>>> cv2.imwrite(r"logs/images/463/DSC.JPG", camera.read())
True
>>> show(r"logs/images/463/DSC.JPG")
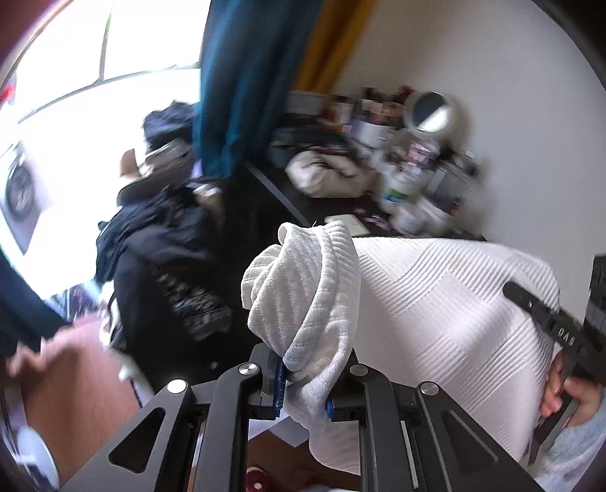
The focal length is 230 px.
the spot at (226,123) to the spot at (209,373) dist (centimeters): 78.2
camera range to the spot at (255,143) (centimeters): 75.9
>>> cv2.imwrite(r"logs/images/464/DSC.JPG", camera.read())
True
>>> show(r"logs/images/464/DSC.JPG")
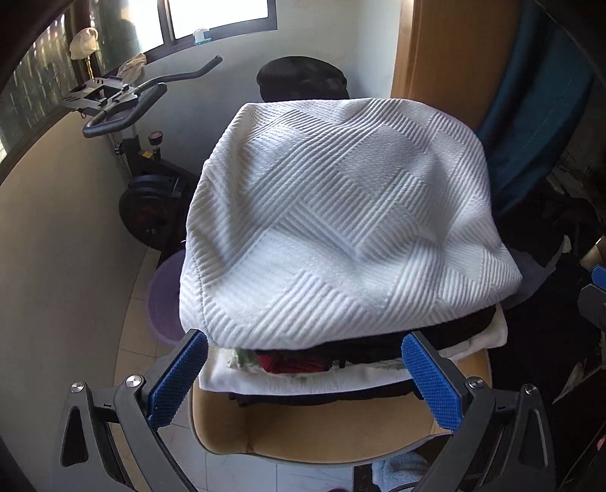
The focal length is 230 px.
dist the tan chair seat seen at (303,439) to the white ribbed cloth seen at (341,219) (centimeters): 46.3
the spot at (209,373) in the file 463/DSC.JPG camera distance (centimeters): 44.7
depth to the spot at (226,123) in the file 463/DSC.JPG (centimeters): 69.0
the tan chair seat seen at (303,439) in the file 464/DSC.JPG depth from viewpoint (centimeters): 39.5
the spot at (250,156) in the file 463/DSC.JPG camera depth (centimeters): 79.3
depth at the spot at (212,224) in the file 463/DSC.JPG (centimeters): 57.7
